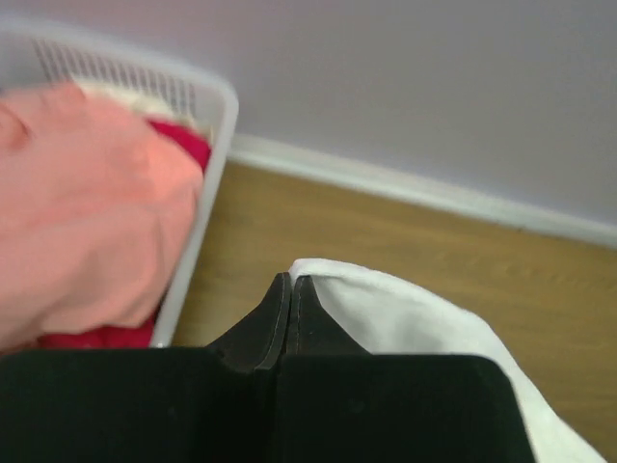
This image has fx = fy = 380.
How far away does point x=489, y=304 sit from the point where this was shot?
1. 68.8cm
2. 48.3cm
2.
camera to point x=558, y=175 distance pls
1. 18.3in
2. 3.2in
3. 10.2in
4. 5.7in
1.
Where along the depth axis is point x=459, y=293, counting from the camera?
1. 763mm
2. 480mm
2.
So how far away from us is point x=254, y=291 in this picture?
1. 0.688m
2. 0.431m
2.
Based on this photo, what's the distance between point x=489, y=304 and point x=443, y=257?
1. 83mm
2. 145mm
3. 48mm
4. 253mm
1.
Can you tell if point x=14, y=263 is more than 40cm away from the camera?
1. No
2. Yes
1.
